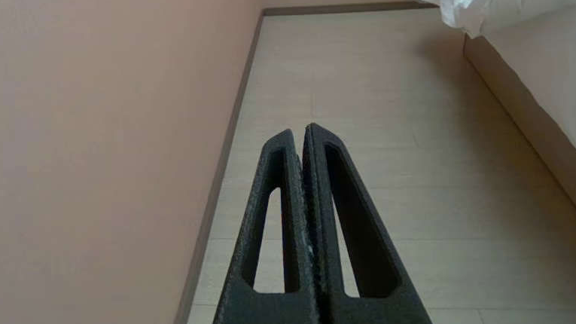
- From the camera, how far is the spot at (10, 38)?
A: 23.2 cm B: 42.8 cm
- B
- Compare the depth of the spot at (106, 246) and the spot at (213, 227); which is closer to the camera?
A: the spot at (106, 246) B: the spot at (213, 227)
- A
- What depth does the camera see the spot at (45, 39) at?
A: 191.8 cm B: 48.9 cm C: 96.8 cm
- B
